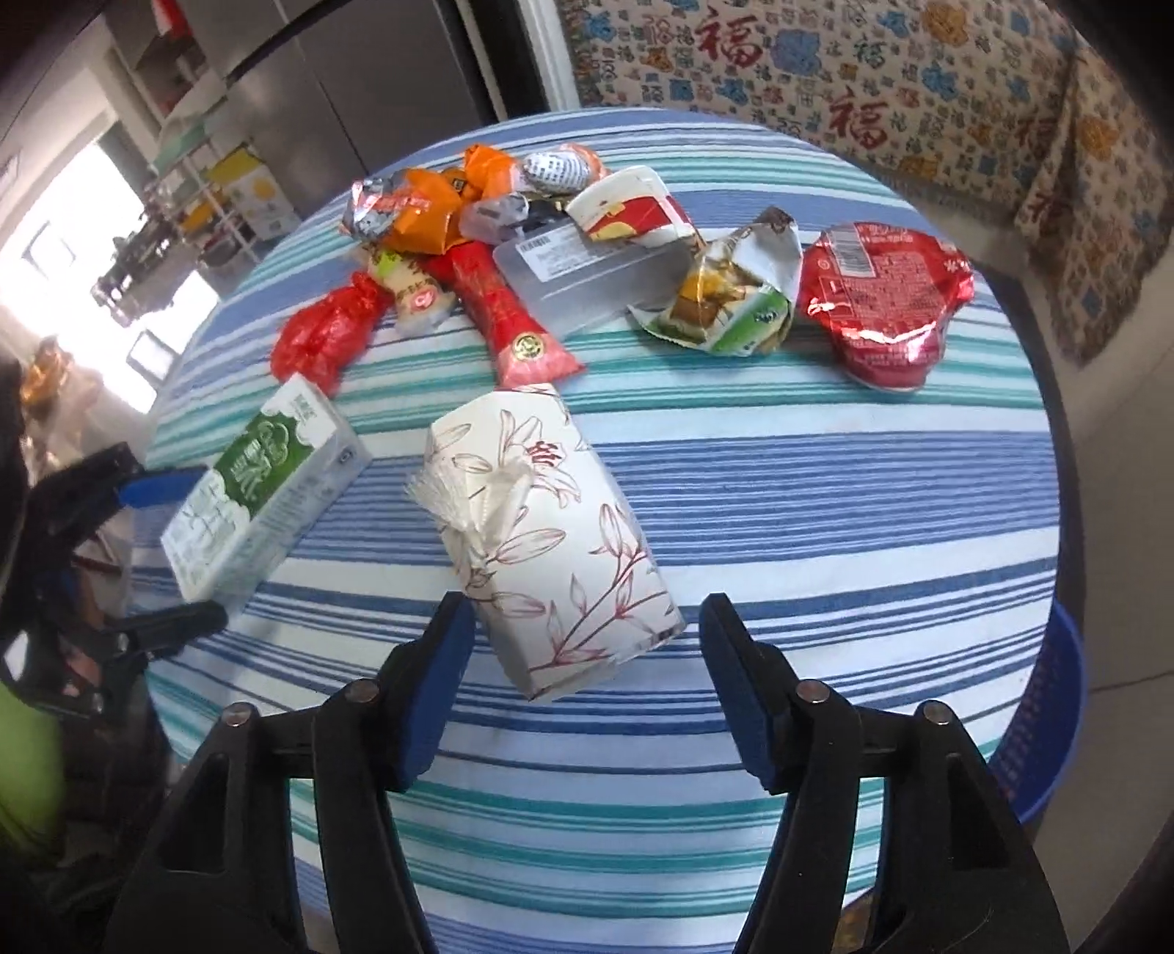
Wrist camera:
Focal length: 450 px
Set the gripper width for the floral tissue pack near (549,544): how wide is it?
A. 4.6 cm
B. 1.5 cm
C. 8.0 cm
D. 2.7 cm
A.
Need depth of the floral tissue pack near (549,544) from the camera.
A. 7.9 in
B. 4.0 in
B.
